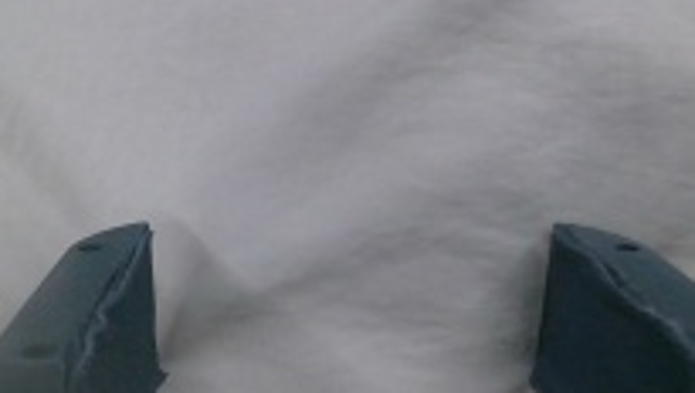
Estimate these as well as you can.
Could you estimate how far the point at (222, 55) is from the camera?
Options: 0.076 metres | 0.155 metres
0.155 metres
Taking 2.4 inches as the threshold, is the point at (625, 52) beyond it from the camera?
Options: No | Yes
Yes
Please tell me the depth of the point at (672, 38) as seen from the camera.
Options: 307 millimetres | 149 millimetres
149 millimetres
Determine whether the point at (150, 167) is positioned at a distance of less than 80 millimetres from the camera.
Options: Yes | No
No
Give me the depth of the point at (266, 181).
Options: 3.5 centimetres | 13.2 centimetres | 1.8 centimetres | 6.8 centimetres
13.2 centimetres
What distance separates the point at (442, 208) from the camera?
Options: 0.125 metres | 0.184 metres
0.125 metres
